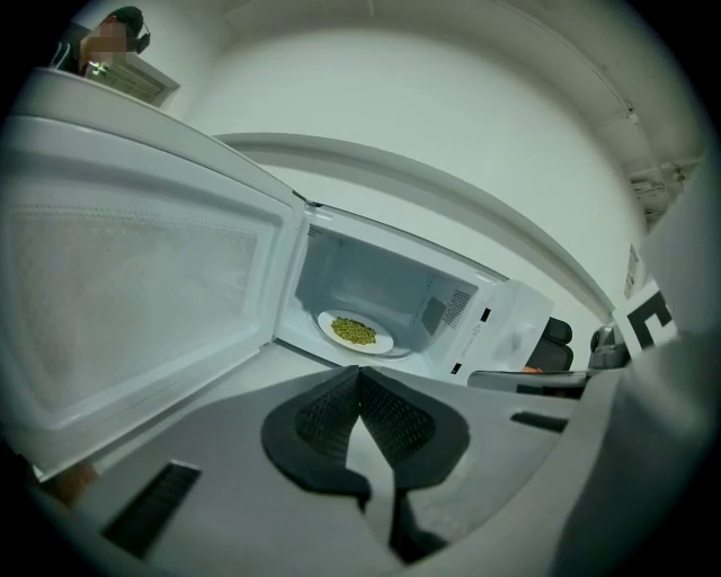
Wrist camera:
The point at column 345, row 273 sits 52.2 centimetres from the camera.
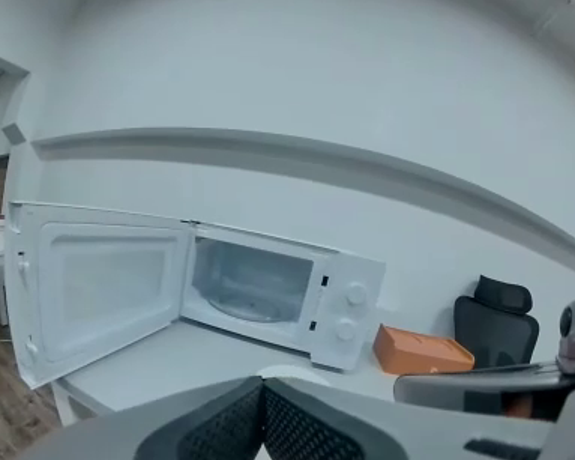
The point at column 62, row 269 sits 21.0 centimetres from the camera.
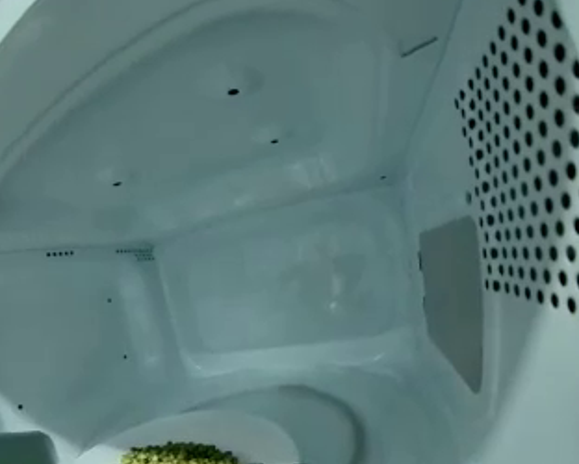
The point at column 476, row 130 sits 8.1 centimetres from the camera.
